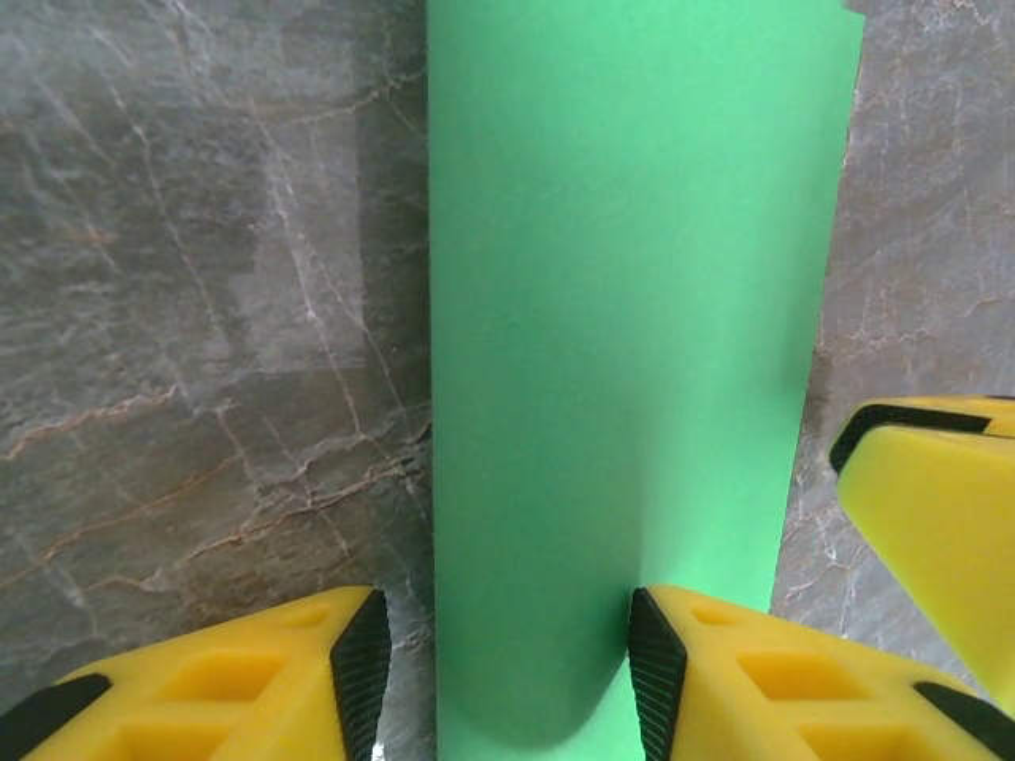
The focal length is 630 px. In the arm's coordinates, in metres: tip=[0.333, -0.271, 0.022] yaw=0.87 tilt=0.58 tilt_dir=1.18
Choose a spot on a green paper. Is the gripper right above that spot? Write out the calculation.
Green paper: pixel (636, 154)
Where the gripper would land: (507, 612)
Error right in the picture ≈ 0.015 m
Error up in the picture ≈ 0.065 m
Picture right, in the arm's axes = (cos(yaw), sin(yaw)) = (cos(0.87), sin(0.87)) = (0.645, 0.764)
Picture up, in the arm's axes = (-sin(yaw), cos(yaw)) = (-0.764, 0.645)
Move = error right · picture right + error up · picture up = 0.015 · (0.645, 0.764) + 0.065 · (-0.764, 0.645) = (-0.040, 0.053) m
New position = tip + move = (0.333, -0.271) + (-0.040, 0.053) = (0.293, -0.218) m
Length of the move = √((-0.040)² + 0.053²) = 0.066 m
Lined up (within 0.02 m)? 0.066 ≥ 0.02, so no
